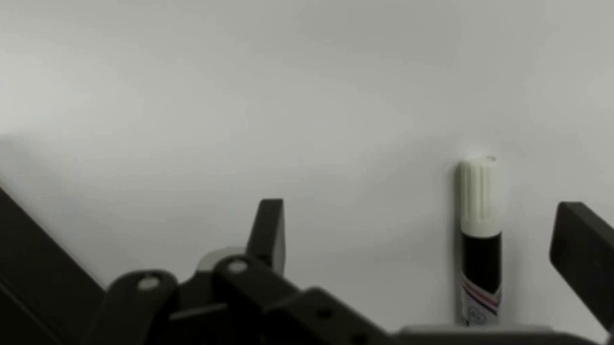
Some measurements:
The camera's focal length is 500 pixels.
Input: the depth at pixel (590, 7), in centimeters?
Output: 16.9 cm, roughly.
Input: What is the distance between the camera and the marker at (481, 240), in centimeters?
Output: The depth is 18.8 cm.
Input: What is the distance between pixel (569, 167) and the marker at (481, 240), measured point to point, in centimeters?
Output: About 4.3 cm, straight-line.
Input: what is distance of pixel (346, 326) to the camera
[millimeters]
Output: I'd estimate 90 mm.
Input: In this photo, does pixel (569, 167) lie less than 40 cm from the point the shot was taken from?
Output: Yes
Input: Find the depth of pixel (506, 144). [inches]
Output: It's roughly 7.3 in from the lens.
